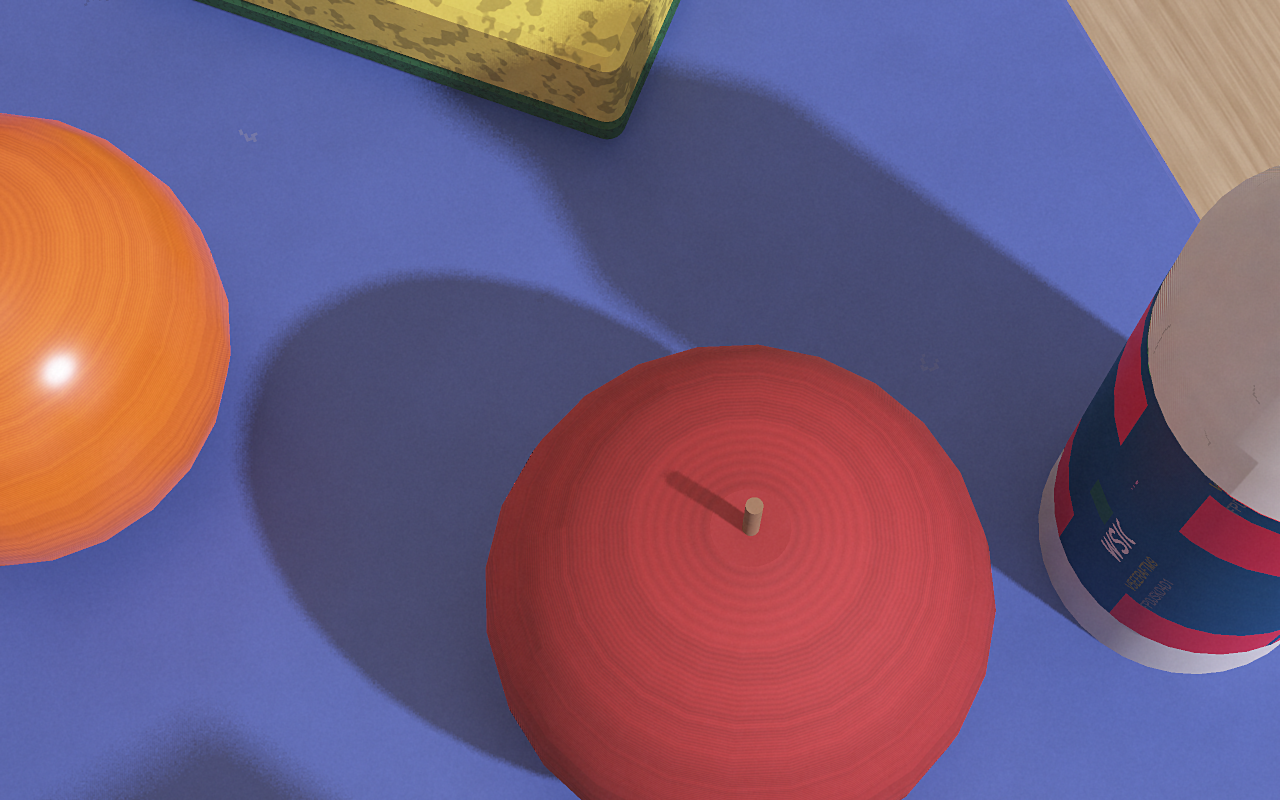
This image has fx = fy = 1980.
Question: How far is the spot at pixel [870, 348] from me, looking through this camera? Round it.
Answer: 38 cm

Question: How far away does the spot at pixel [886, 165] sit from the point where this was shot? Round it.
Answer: 39 cm

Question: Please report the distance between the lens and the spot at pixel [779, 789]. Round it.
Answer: 29 cm

